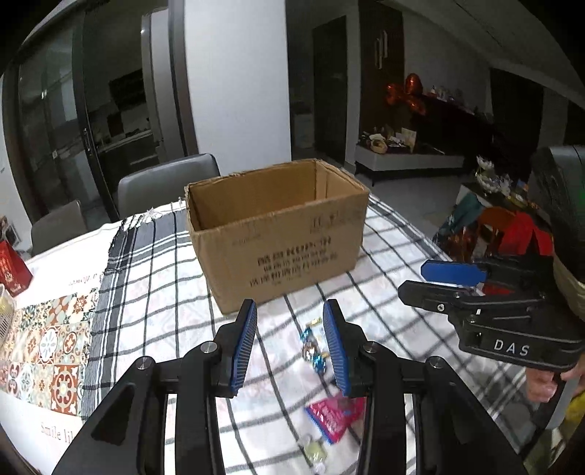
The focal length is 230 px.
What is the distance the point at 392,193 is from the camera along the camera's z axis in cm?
216.2

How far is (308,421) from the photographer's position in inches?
7.77

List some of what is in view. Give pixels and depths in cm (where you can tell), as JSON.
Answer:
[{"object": "open brown cardboard box", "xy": [293, 234], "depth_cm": 26.6}, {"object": "patterned mat", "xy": [40, 351]}, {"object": "red box", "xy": [11, 270]}, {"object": "pink packet", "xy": [333, 417], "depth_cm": 18.5}]

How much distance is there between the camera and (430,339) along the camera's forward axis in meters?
0.260

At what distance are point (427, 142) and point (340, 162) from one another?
51.20 inches

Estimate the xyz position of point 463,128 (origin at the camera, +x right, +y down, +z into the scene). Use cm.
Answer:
(268.6, -185.7, 231.5)

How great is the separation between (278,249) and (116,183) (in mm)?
3572

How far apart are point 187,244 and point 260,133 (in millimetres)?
1085

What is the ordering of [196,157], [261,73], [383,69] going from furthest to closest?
[383,69] > [261,73] > [196,157]

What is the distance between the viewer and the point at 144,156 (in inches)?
99.13

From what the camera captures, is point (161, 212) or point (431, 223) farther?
point (431, 223)

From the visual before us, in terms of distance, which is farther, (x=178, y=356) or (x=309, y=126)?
(x=309, y=126)

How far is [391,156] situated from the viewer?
6.886 ft

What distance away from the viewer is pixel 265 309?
1.060 ft

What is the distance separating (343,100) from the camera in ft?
7.541

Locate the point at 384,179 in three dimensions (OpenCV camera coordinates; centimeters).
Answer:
(113.3, -82.5, 242.1)

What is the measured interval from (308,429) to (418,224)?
1.940m

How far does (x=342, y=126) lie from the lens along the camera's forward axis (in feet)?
8.367
